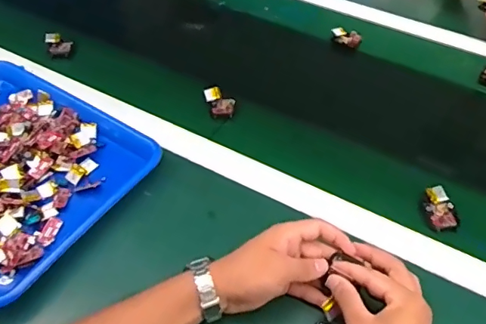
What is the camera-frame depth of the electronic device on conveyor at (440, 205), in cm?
57.4
